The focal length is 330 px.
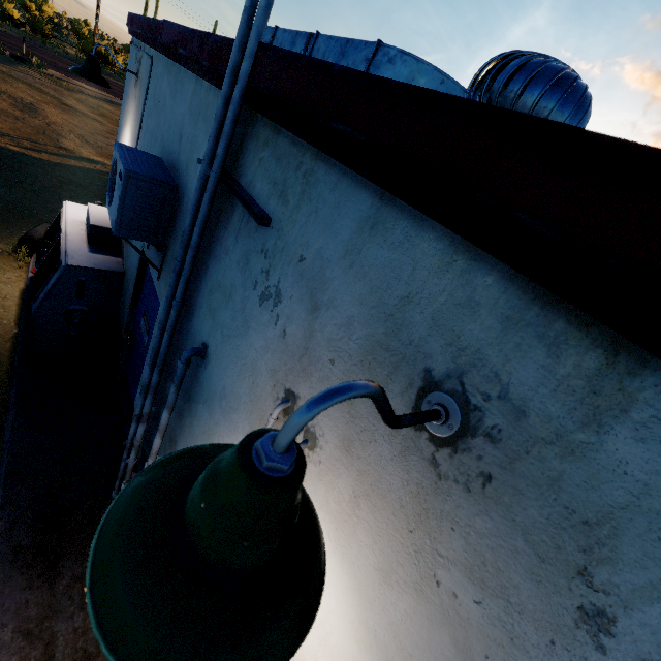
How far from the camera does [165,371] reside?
9.17ft

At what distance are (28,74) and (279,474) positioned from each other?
26.4 m

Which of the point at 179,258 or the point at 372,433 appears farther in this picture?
the point at 179,258

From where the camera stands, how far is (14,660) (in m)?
2.46

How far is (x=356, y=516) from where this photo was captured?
3.54 ft

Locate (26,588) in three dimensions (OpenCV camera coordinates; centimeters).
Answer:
(-255, 216, 277)

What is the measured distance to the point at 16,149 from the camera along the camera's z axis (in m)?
9.89

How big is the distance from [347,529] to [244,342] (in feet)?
3.34

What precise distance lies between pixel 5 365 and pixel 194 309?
3893 mm

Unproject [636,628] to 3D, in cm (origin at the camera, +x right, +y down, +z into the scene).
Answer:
(53, 52, 58)

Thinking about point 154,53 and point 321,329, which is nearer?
point 321,329

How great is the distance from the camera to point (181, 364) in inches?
83.0

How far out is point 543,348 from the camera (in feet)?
2.32

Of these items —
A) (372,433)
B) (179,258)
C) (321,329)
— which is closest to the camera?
(372,433)

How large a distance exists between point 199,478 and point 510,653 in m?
0.78

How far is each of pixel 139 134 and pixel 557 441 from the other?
5356 mm

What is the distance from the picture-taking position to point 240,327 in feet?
5.88

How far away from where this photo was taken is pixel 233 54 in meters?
1.75

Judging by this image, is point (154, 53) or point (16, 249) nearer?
point (154, 53)

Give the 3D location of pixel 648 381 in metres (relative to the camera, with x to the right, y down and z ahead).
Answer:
(0.56, 0.09, 0.58)

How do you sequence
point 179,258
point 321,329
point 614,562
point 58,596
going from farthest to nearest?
1. point 58,596
2. point 179,258
3. point 321,329
4. point 614,562

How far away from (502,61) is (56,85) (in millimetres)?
25977

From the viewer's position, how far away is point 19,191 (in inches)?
320
